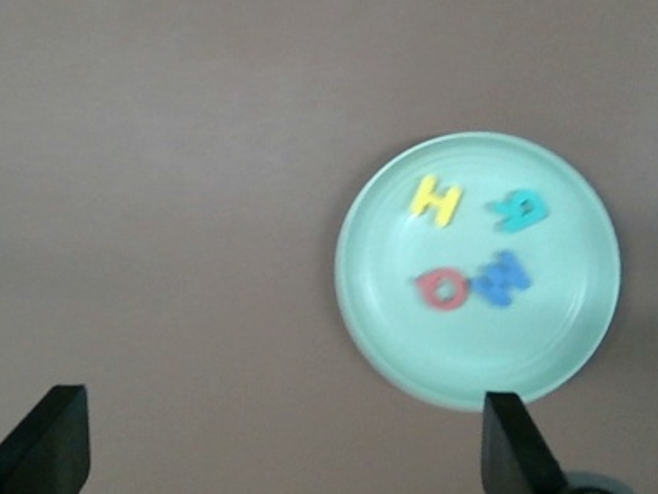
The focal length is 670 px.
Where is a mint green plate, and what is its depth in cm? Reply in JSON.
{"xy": [499, 323], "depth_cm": 50.1}
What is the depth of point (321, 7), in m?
0.530
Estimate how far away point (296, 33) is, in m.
0.532
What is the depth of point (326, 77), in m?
0.528
